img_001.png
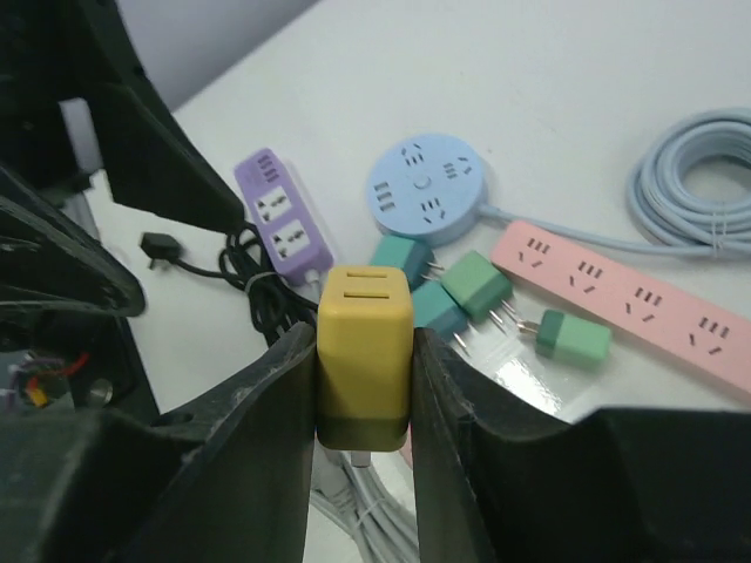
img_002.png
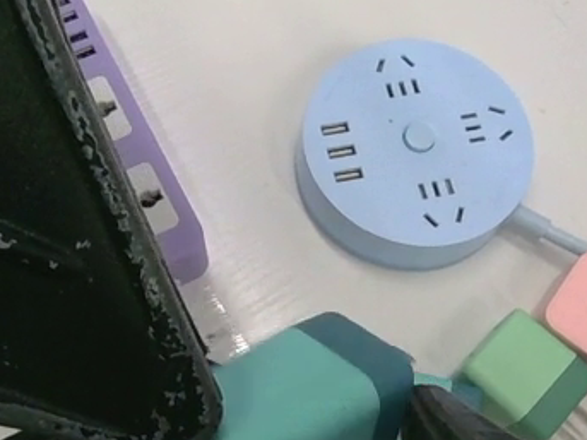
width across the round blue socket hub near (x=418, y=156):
10.6 cm.
